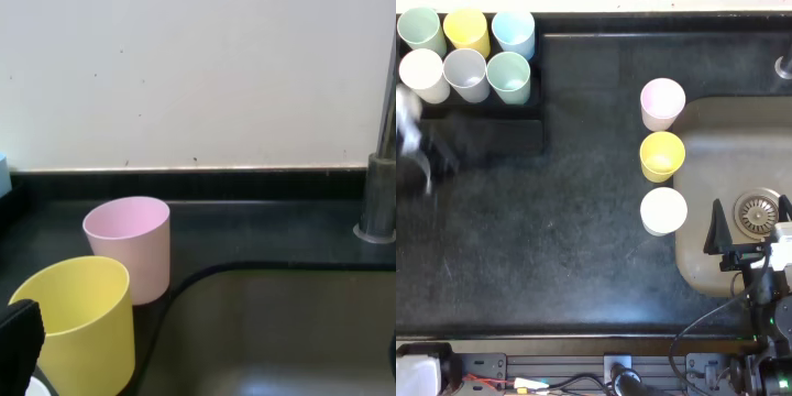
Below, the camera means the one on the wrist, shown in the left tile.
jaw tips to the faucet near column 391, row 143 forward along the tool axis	28.1 cm
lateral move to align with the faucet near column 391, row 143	right 17.2 cm
